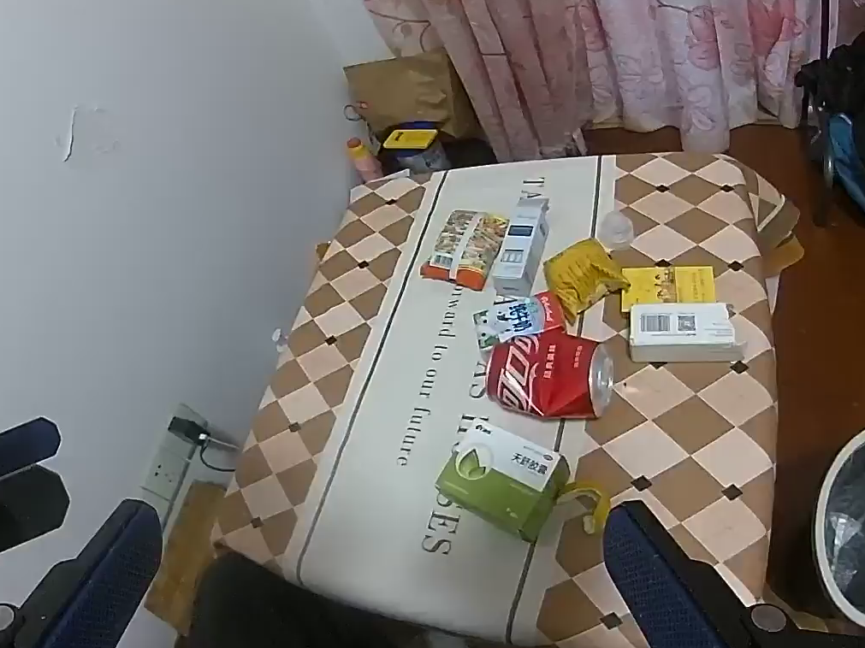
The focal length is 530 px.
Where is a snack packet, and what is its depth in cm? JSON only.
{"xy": [465, 248], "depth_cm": 58.8}
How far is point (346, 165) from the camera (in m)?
1.34
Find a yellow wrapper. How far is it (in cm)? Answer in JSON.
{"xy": [583, 278], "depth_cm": 48.3}
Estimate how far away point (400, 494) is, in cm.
49.2
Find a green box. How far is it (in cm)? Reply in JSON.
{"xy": [501, 483], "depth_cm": 39.5}
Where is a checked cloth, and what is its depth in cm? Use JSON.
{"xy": [695, 421], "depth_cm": 39.6}
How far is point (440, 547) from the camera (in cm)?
44.7
